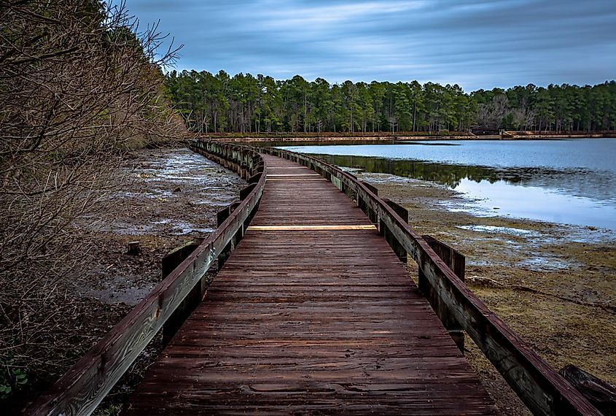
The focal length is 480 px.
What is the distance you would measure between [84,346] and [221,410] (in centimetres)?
339

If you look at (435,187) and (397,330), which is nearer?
(397,330)

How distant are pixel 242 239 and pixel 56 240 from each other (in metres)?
3.29

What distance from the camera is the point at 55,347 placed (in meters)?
4.86

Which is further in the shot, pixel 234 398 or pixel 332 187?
pixel 332 187

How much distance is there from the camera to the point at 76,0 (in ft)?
15.3

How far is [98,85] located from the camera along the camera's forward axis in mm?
4930

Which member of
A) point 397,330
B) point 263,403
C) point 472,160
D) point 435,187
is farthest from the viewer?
point 472,160

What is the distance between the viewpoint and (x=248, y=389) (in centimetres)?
330

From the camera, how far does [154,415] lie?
300cm

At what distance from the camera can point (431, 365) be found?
362cm

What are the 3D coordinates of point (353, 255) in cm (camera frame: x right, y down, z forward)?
(66, 70, 696)

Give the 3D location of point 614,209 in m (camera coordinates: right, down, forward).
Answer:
(12.01, 0.04, 18.64)

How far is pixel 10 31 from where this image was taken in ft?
13.6

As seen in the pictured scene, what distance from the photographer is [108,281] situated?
808 centimetres

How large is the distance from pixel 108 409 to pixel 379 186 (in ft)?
71.5

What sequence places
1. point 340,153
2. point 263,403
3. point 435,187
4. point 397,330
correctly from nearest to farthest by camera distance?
point 263,403
point 397,330
point 435,187
point 340,153

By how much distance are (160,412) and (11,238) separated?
248 centimetres

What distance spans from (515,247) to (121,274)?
9475 millimetres

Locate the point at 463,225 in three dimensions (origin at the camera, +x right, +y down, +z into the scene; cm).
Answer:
(489, 56, 1498)

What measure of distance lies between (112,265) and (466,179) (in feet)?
81.8

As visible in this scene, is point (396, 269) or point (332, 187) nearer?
point (396, 269)

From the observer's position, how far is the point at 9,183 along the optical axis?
447 centimetres
